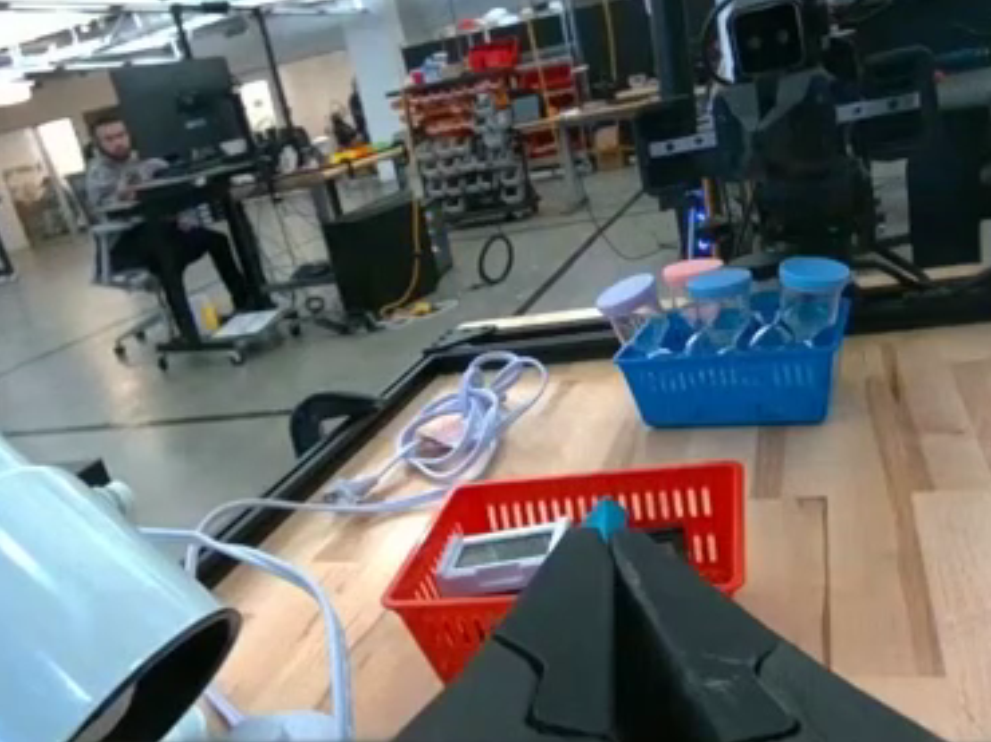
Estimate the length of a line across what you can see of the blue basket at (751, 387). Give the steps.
Real size ≈ 13.8 cm
Opposite edges: (638, 404), (836, 360)
Apparent size = √((836 − 638)² + (404 − 360)²) = 203 px
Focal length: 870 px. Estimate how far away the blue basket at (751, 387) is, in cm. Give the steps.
Depth = focal length × real size ÷ apparent size = 870 × 13.8 ÷ 203 = 59.1 cm
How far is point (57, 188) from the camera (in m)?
5.144
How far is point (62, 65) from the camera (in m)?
4.886
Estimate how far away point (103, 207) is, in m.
3.761
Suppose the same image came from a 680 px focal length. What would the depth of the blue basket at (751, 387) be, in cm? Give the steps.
Depth = focal length × real size ÷ apparent size = 680 × 13.8 ÷ 203 = 46.2 cm
